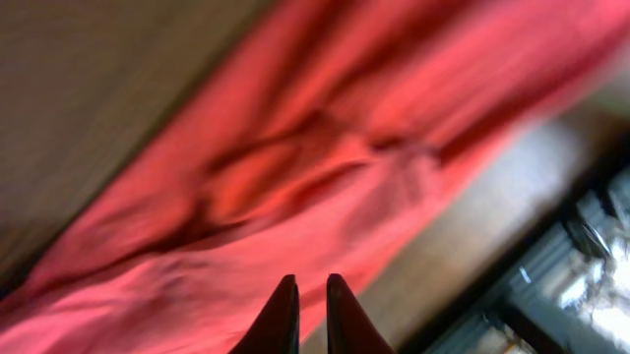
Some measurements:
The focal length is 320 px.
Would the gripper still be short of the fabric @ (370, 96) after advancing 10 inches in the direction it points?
No.
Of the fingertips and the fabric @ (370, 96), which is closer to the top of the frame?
The fabric @ (370, 96) is nearer the top of the frame than the fingertips.
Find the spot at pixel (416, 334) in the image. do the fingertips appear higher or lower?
The fingertips are higher in the image.
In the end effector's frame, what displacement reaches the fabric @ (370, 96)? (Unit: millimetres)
It's 37 millimetres right, 27 millimetres up and 145 millimetres forward.
